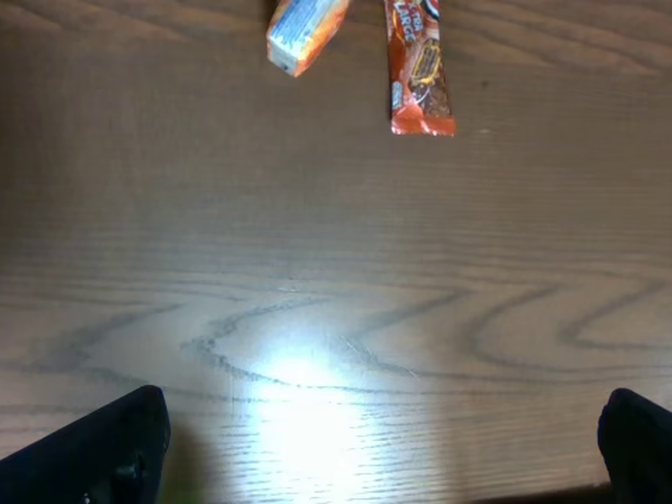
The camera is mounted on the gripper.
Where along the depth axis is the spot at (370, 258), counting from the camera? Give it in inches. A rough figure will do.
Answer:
14 in
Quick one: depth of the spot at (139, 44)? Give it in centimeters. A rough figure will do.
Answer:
31 cm
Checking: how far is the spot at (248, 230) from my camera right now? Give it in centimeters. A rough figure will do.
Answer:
34 cm
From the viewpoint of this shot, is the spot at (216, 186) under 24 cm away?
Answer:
no
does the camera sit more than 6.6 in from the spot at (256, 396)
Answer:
yes
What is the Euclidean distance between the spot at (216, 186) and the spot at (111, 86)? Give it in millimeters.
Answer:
91 mm
